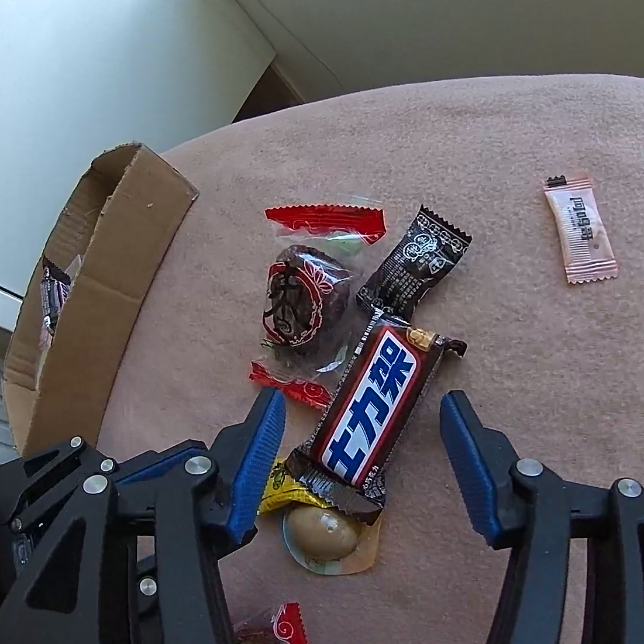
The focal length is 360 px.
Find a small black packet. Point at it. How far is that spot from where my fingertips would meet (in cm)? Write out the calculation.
Where the fingertips would meet: at (360, 405), depth ~ 12.9 cm
Small black packet: at (431, 245), depth ~ 14.1 cm
Forward = object depth - fingertip depth = 14.1 - 12.9 = 1.2 cm
Right of the fingertips ~ 2.9 cm
Down from the fingertips ~ -6.0 cm
Total distance = sqrt(forward**2 + right**2 + down**2) = sqrt(1.2**2 + 2.9**2 + (-6.0)**2) = 6.8 cm
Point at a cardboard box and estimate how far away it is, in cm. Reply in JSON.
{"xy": [123, 214], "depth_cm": 20.0}
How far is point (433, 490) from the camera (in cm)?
11.6
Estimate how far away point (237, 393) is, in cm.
16.8
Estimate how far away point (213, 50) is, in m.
0.469
